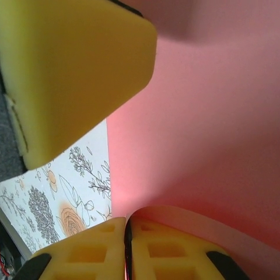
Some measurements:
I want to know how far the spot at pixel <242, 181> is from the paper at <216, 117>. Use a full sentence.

The distance separating the spot at pixel <242, 181> and the paper at <216, 117> is roughly 21 mm.

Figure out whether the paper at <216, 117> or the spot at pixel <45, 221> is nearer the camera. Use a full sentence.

Looking at the spot at pixel <45, 221> and the paper at <216, 117>, the camera sits closer to the paper at <216, 117>.

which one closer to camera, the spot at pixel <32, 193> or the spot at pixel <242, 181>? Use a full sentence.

Of the spot at pixel <242, 181> and the spot at pixel <32, 193>, the one nearer the lens is the spot at pixel <242, 181>.

